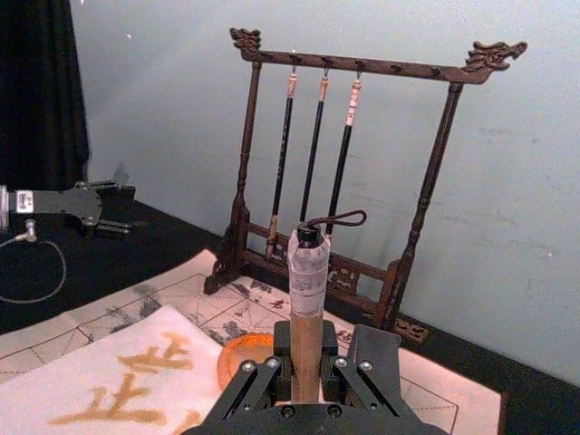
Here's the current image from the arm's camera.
Camera-to-dark curtain at column 36, row 91 range? No need to be exact.
34 inches

Which is the far one, the spot at column 385, row 183 or the spot at column 227, row 413?
the spot at column 385, row 183

What's the depth to the spot at column 156, row 121? No need to be exact.
31 inches

What's the depth of the spot at column 35, row 187 in this frame? No need to be exact.
37 inches

Quick check: how far is the spot at column 338, row 277 from the dark curtain at column 36, row 91? No need to be exact.
35 inches

